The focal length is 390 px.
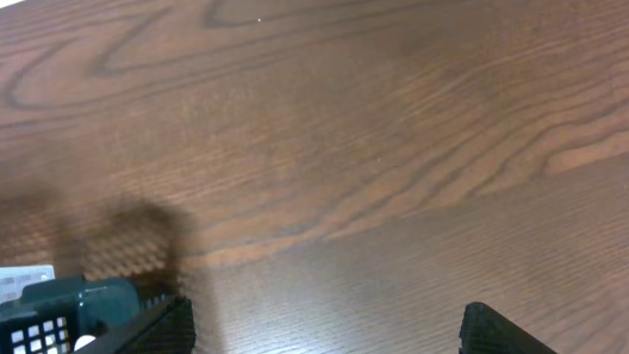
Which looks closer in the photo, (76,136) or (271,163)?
(271,163)

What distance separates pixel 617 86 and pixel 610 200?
0.112 metres

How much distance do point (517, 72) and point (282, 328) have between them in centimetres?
34.2

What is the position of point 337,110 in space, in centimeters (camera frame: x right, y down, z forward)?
(2.4, -6.7, 39.4)

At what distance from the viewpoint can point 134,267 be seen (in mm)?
398

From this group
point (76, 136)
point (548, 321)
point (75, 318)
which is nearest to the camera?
point (548, 321)

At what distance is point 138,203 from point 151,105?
104 mm

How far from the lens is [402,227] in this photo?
37.3cm

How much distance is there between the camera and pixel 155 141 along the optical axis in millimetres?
412

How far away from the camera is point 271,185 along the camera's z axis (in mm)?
392

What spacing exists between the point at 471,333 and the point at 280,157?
31.9cm

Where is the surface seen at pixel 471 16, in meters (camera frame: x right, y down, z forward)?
(0.159, -0.163, 0.390)

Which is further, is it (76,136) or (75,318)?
(76,136)

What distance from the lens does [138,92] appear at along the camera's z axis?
42.1cm

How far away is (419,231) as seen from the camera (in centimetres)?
37.0

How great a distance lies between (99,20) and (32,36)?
0.080 m

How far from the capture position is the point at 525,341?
0.070 metres

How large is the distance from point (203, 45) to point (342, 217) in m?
0.235

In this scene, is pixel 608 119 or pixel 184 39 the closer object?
pixel 608 119

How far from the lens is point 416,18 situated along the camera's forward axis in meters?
0.396

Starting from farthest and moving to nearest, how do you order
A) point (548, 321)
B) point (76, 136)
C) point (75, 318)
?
point (76, 136)
point (75, 318)
point (548, 321)

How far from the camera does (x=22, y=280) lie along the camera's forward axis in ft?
1.189

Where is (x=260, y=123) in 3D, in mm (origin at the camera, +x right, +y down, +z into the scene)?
(-55, -55, 401)
